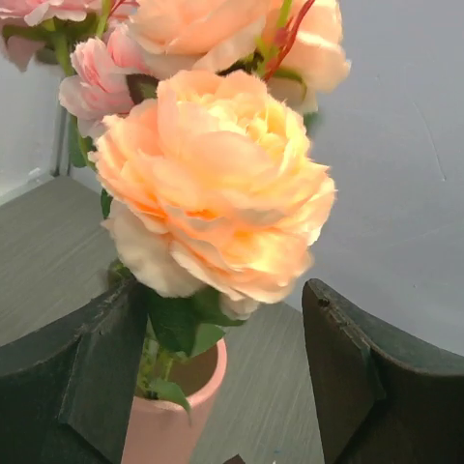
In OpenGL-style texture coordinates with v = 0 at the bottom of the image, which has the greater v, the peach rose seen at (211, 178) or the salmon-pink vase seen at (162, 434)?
the peach rose

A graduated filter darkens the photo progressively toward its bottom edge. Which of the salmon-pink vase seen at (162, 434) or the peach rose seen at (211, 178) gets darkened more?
the salmon-pink vase

